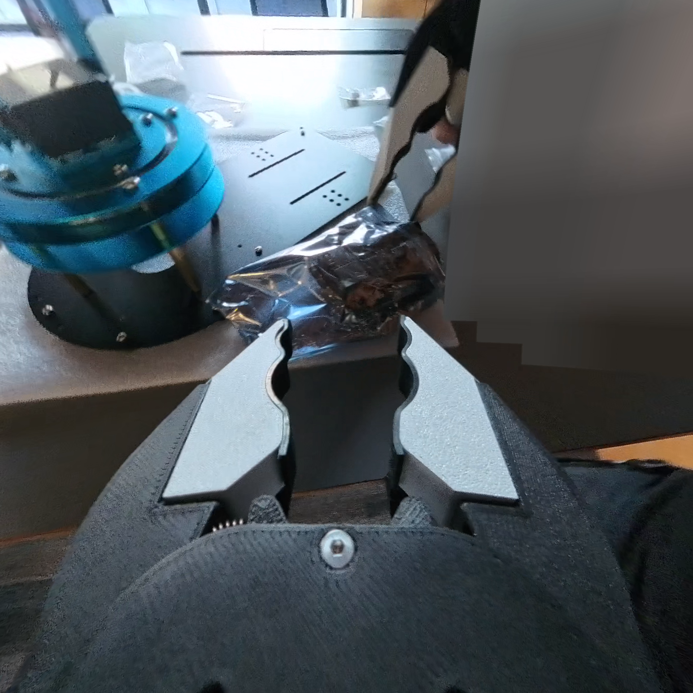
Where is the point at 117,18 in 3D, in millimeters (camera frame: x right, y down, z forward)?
(-376, -537, 477)

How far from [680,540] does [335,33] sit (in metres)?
0.738

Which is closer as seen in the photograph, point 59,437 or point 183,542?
point 183,542

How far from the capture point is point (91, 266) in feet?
0.472

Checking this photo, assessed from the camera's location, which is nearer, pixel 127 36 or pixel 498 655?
pixel 498 655

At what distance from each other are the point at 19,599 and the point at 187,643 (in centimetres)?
152.8

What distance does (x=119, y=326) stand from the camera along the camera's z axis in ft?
0.584

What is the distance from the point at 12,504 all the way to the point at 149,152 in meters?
0.185

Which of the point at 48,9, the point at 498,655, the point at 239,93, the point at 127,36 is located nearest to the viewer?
the point at 498,655

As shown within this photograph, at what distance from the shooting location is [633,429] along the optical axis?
0.546 feet

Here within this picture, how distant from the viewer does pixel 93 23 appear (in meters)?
0.464

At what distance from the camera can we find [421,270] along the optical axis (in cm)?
19.7

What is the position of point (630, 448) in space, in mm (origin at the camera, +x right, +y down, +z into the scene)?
(225, 81, 230)

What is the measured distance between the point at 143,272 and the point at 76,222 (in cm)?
8.0

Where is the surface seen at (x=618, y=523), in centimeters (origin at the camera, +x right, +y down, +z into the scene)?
(19.2, 12.5, 20.6)

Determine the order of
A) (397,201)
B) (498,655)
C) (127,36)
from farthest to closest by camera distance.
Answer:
(127,36)
(397,201)
(498,655)

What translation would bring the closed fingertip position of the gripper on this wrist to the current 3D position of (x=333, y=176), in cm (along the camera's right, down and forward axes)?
(-1.1, -14.0, 11.1)

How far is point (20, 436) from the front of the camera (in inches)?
6.09

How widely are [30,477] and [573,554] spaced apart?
8.72 inches

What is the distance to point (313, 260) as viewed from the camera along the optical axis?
0.604ft

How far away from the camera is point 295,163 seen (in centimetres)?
27.3

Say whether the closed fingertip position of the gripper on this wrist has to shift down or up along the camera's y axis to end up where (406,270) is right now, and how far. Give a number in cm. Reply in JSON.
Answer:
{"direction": "up", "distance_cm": 3.6}

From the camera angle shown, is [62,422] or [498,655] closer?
[498,655]

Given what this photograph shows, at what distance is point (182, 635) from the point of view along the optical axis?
0.135 feet

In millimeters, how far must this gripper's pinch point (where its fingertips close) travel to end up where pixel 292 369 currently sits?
50

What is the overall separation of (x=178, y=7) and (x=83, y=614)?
3.879m

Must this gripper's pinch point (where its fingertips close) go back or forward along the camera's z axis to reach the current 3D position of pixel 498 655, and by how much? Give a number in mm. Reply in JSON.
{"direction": "back", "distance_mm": 113}
